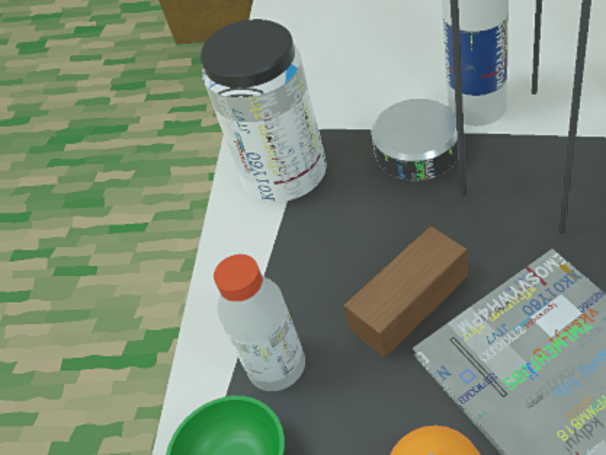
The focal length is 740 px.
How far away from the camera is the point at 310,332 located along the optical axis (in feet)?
2.007

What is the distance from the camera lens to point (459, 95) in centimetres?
57.9

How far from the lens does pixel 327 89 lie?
0.803 m

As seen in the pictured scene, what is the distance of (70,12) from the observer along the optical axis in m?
2.491

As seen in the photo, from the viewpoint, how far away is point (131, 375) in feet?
5.127

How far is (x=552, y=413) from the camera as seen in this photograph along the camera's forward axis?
0.514 m

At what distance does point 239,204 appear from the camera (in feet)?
2.358

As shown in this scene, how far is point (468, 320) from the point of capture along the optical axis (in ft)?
1.888

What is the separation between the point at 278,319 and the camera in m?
0.528
